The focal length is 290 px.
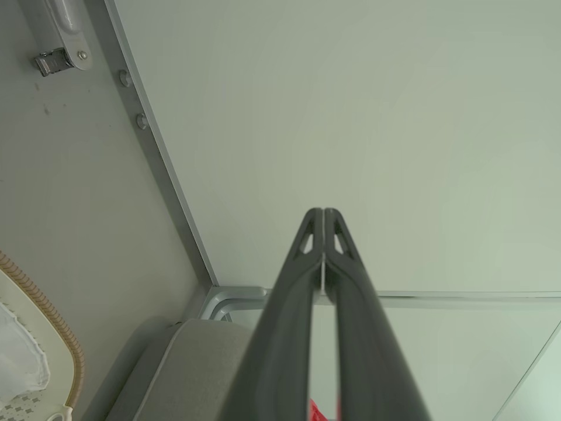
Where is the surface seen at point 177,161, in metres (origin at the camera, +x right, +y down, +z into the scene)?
(-0.245, -0.119, 0.713)

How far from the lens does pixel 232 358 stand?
64.2 cm

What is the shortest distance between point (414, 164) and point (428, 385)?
95.7 cm

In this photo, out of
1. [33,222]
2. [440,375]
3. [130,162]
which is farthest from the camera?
[440,375]

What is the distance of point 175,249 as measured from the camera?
2.821 feet

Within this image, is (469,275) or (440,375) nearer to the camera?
(469,275)

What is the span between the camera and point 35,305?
1.179 ft

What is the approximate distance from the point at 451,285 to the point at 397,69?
24.73 inches

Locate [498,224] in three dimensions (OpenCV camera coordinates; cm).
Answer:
(53.2, 3.5, 62.5)

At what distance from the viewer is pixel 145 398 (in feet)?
1.981

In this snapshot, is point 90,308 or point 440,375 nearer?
point 90,308

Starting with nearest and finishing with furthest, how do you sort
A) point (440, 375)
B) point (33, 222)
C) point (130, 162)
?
point (33, 222) → point (130, 162) → point (440, 375)

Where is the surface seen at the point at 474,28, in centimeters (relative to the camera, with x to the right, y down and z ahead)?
(33.3, -31.5, 42.9)

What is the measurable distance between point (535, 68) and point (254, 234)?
717 mm

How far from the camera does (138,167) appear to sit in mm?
724

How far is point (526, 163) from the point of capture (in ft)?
1.730

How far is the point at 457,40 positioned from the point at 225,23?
0.422m

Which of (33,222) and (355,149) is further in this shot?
(355,149)

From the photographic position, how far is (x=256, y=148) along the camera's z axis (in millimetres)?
653

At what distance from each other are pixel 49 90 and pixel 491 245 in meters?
1.001

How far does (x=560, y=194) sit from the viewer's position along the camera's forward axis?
547mm

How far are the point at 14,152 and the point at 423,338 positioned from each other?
3.685ft

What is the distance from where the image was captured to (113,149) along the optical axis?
64.8cm
